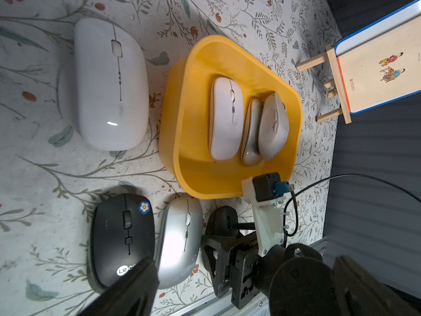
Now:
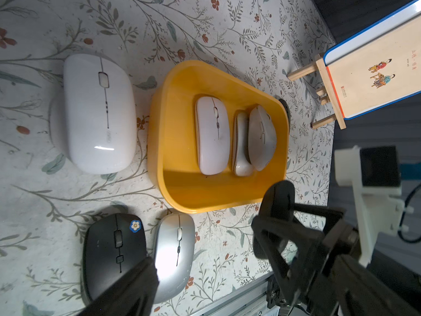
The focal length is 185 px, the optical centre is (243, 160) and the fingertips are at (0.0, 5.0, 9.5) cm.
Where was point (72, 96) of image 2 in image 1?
[83, 63]
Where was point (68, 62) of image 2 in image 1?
[79, 26]
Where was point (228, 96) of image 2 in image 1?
[244, 80]
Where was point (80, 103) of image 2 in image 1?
[92, 72]
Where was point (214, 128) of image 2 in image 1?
[229, 112]
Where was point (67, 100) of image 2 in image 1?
[77, 67]
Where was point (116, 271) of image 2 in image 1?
[124, 253]
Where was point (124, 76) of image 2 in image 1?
[137, 47]
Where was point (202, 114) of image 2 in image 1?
[219, 96]
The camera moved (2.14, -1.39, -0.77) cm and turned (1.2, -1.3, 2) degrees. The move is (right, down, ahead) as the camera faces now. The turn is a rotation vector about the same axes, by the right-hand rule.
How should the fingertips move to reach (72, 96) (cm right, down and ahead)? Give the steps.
In image 1: (83, 63)
Lens distortion: small, but non-square pixels can throw off triangulation
Depth ≈ 16.0 cm
Right of the camera ≈ -14.9 cm
Down from the camera ≈ -5.3 cm
Offset = (right, down, depth) - fingertips = (-14.9, -5.3, 16.0) - (0.0, 5.0, 9.5) = (-14.9, -10.3, 6.5) cm
Is that point where the fingertips would close? no
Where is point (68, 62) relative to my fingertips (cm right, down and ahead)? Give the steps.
In image 1: (79, 26)
Lens distortion: small
Corrected for the turn = (79, 26) rotated by (-1.2, 1.3, -2) degrees = (84, 40)
Shift in y = 40 - 62 = -22 px
Pixels from centre = 40 - 160 = -120 px
Depth = (focal length · move down - pixels from centre · move ahead) / shift = (185 · (-1.39) - (-120) · (-0.77)) / (-22) = (-257.15 - 92.4) / (-22) = -349.55 / (-22) = 15.9 cm
Right of the camera ≈ -15.1 cm
Down from the camera ≈ -8.0 cm
Offset = (right, down, depth) - fingertips = (-15.1, -8.0, 15.9) - (0.0, 5.0, 9.5) = (-15.1, -13.0, 6.4) cm
Is that point where the fingertips would close? no
